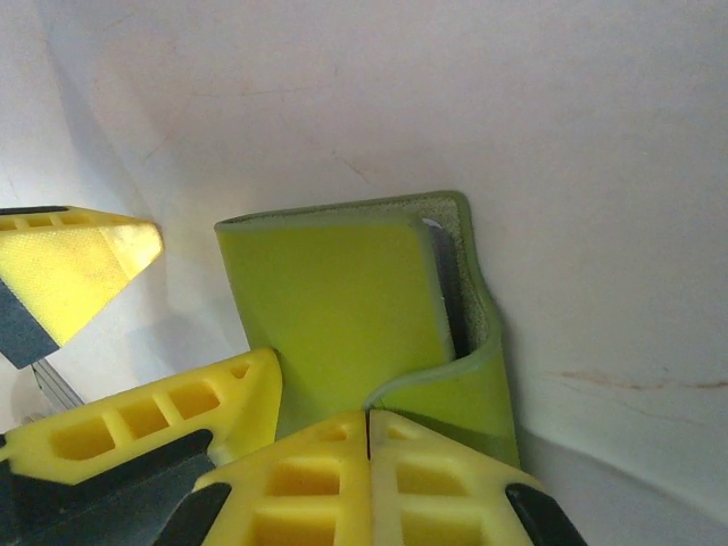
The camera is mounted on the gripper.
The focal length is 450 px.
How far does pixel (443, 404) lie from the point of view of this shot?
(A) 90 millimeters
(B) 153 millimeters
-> A
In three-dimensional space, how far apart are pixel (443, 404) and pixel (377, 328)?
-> 21 millimeters
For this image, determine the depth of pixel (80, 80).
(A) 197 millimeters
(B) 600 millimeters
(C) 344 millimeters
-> A
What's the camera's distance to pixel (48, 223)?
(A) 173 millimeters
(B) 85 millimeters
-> A
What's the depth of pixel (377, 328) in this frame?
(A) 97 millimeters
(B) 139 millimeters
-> A
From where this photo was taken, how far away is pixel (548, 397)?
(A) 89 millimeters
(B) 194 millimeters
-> A
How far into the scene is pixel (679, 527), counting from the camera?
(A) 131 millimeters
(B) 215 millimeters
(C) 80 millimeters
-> C
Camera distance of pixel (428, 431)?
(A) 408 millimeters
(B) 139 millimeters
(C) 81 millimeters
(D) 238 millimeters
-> C
